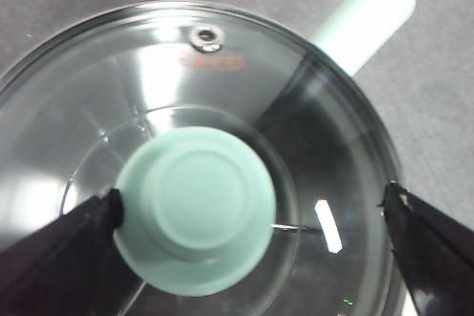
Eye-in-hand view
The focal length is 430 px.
Set the gripper width for the knob: how wide is it in cm?
=> 4.3 cm
